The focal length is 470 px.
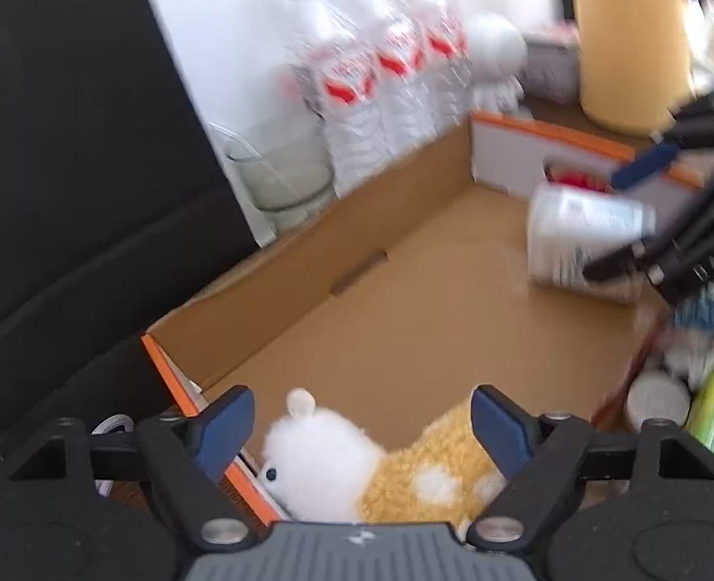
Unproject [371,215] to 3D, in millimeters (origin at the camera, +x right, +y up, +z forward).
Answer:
(11, 57, 356)

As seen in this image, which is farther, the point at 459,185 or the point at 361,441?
the point at 459,185

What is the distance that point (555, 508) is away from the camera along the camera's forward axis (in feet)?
0.211

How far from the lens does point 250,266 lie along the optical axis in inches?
12.13

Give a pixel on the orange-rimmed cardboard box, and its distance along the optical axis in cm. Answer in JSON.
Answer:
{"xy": [403, 297], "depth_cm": 34.5}

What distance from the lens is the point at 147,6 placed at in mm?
200

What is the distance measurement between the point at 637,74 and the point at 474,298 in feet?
1.057

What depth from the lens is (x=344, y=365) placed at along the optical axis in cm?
31.3

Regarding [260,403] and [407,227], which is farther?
[407,227]

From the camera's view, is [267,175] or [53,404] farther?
[267,175]

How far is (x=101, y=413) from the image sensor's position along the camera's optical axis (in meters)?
0.294

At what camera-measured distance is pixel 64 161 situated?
220mm

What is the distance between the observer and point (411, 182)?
0.369 m

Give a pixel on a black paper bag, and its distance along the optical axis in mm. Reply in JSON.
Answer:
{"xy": [12, 170], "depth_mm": 204}

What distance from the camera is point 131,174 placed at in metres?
0.245

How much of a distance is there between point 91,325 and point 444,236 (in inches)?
10.86

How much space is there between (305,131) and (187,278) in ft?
0.553

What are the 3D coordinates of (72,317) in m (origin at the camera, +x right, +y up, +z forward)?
(-0.180, -0.018, 0.260)

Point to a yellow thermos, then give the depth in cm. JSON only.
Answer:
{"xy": [634, 25], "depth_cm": 36.0}

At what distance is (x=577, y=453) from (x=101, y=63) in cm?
26.7
